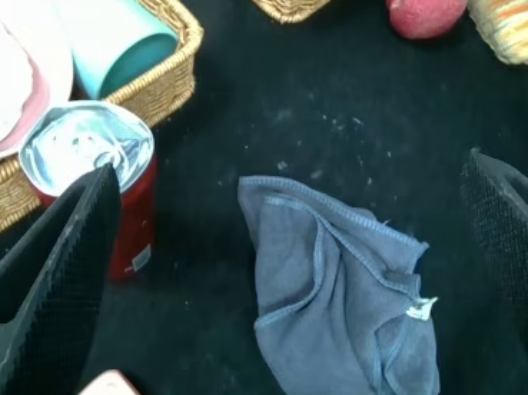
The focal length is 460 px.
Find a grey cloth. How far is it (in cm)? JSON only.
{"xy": [345, 342], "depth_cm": 30.5}
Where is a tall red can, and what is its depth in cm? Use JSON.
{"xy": [88, 135], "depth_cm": 20.9}
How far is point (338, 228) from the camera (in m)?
0.334
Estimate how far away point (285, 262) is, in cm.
32.8
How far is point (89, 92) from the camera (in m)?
0.321
